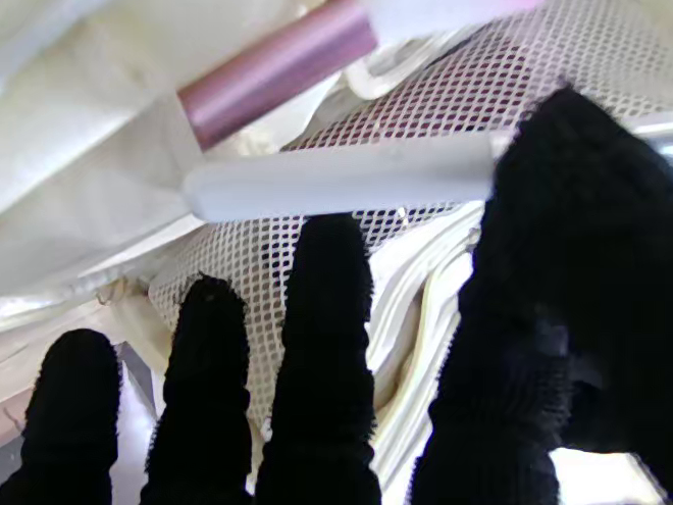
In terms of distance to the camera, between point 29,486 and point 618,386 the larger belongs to point 29,486.
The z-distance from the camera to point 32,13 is 7.3 centimetres.
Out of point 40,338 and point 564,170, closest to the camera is point 564,170.
